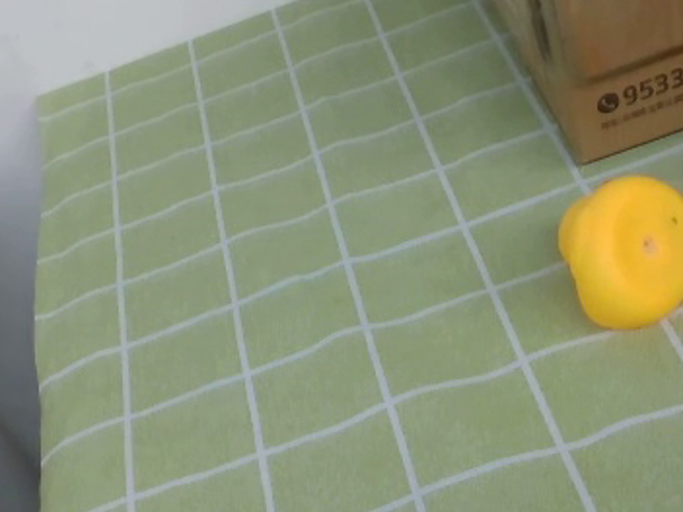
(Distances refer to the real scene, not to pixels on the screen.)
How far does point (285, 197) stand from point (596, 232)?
0.167 m

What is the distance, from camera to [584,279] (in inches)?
15.44

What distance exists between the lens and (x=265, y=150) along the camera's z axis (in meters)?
0.545

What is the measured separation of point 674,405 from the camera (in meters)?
0.371

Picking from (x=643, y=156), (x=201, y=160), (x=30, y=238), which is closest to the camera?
(x=643, y=156)

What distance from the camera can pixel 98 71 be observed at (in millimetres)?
643

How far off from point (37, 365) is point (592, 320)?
0.224 m

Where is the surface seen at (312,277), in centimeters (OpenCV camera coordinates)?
(-1.2, 0.9, 46.8)

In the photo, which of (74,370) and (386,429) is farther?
(74,370)

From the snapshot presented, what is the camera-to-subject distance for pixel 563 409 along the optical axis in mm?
382

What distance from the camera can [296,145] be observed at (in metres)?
0.540

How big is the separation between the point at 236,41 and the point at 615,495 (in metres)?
0.361

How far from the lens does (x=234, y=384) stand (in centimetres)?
43.5

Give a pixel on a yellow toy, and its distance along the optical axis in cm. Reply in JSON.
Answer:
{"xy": [629, 250], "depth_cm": 38.4}

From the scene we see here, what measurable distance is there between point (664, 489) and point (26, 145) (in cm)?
43.6

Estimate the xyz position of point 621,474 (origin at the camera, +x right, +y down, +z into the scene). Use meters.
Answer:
(0.085, 0.067, 0.358)

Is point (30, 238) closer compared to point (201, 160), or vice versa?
point (201, 160)

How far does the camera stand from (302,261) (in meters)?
0.477
